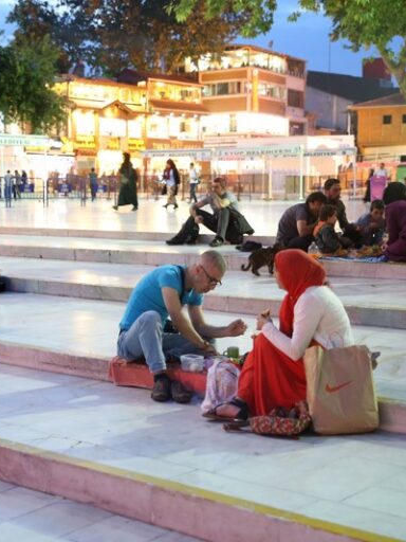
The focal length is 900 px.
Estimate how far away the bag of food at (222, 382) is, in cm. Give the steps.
Endpoints: (218, 357), (207, 411)
Real span ≈ 35.3 cm
Apparent span = √((218 − 207)² + (411 − 357)²) = 55 px
Distance from the camera = focal length × real span ÷ apparent span = 900 × 35.3 ÷ 55 = 577.6 cm
